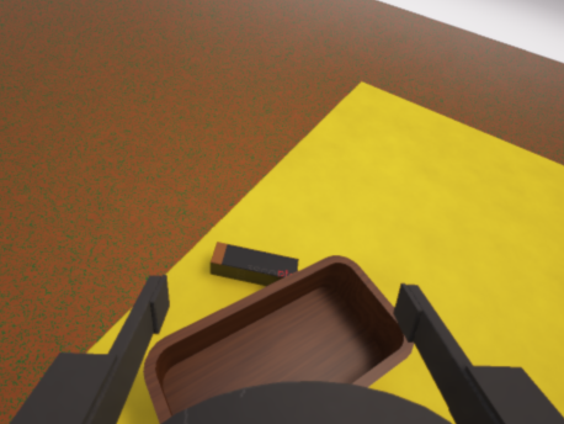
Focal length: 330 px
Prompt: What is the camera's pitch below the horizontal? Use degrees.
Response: 49

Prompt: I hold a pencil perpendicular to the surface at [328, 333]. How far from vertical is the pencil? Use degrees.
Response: 0

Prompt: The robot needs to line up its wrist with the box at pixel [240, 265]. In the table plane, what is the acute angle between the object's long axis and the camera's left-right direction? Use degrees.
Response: 8

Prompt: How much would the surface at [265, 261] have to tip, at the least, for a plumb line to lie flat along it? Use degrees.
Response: 90

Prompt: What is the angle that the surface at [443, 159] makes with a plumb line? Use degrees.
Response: 90

